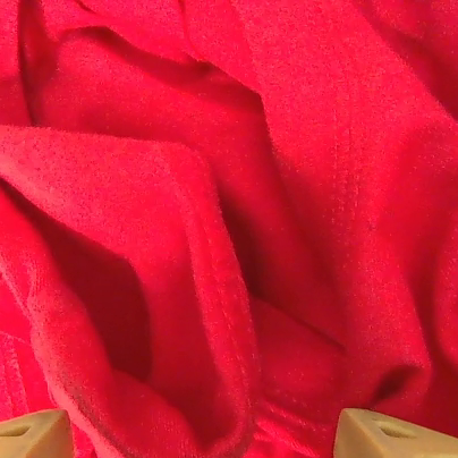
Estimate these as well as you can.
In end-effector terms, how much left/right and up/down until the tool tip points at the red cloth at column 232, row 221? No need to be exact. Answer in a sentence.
Jog 1 centimeter to the right and 3 centimeters up.
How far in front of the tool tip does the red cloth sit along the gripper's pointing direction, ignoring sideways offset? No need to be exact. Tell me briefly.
Approx. 4 centimeters.
